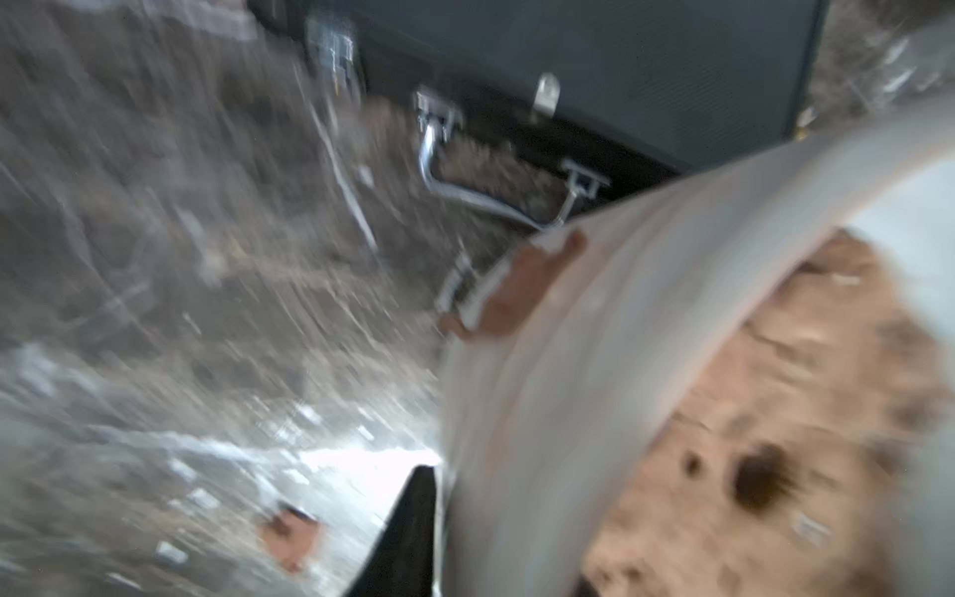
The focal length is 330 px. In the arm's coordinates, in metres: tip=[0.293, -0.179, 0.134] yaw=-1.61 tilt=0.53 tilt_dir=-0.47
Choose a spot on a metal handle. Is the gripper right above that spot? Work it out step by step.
Metal handle: at (465, 191)
Going straight down, the gripper lands at: (425, 377)
Gap right in the picture ≈ 0.027 m
Gap up in the picture ≈ 0.110 m
Picture right, in the arm's axes = (cos(yaw), sin(yaw)) = (cos(-1.61), sin(-1.61)) = (-0.039, -0.999)
Picture up, in the arm's axes = (-sin(yaw), cos(yaw)) = (0.999, -0.039)
Move = gap right × picture right + gap up × picture up = 0.027 × (-0.039, -0.999) + 0.110 × (0.999, -0.039) = (0.109, -0.031) m
New position = tip + move = (0.293, -0.179) + (0.109, -0.031) = (0.402, -0.210) m
Distance to move = √(0.109² + (-0.031)²) = 0.113 m
Lined up (within 0.02 m)? 0.113 ≥ 0.02, so no
